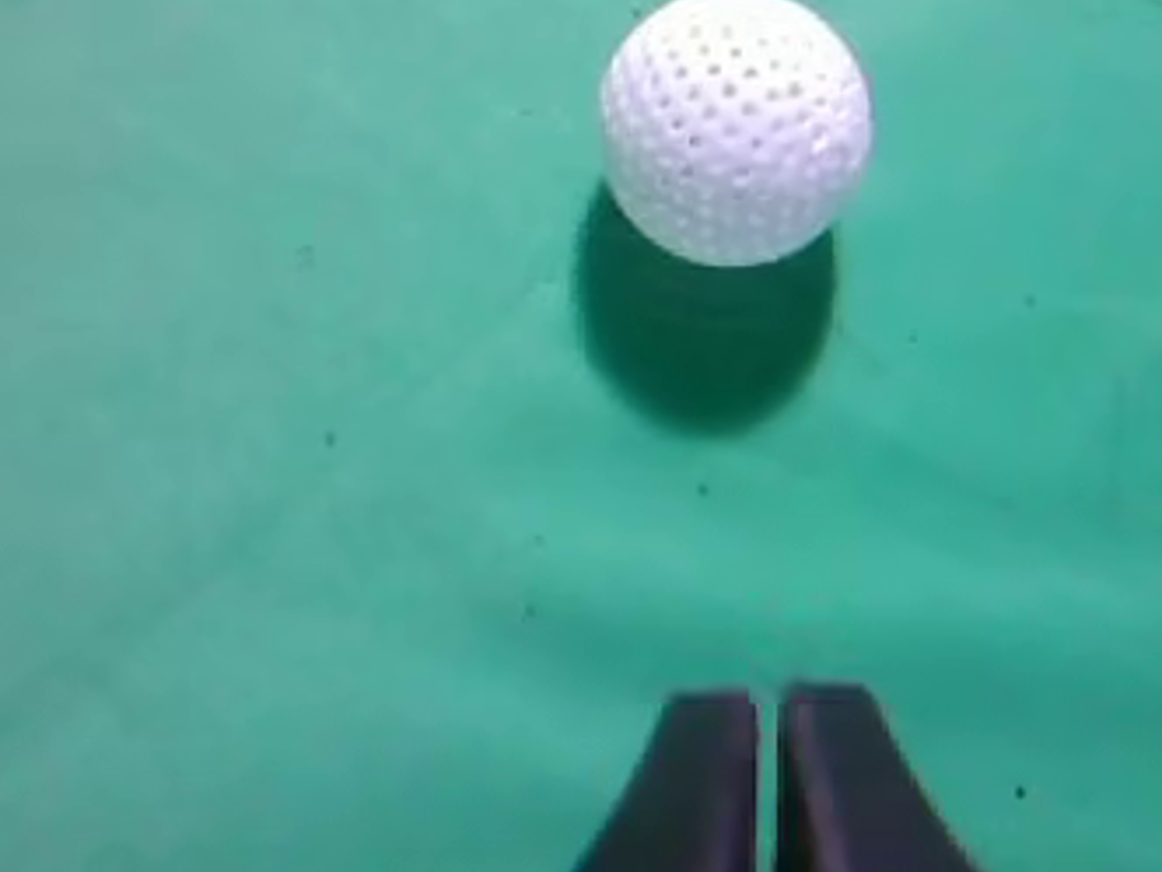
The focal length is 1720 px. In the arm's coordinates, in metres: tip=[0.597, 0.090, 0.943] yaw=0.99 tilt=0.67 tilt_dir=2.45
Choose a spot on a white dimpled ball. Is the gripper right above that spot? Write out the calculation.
White dimpled ball: at (736, 106)
Going straight down, the gripper lands at: (683, 850)
Error right in the image ~ 0.002 m
Error up in the image ~ 0.095 m
Image right, in the arm's axes = (cos(yaw), sin(yaw)) = (cos(0.99), sin(0.99)) = (0.549, 0.836)
Image up, in the arm's axes = (-sin(yaw), cos(yaw)) = (-0.836, 0.549)
Move = error right * image right + error up * image up = 0.002 * (0.549, 0.836) + 0.095 * (-0.836, 0.549) = (-0.078, 0.054) m
New position = tip + move = (0.597, 0.090) + (-0.078, 0.054) = (0.519, 0.144) m
Distance to move = sqrt((-0.078)**2 + 0.054**2) = 0.095 m
Lined up (within 0.02 m)? 0.095 >= 0.02, so no
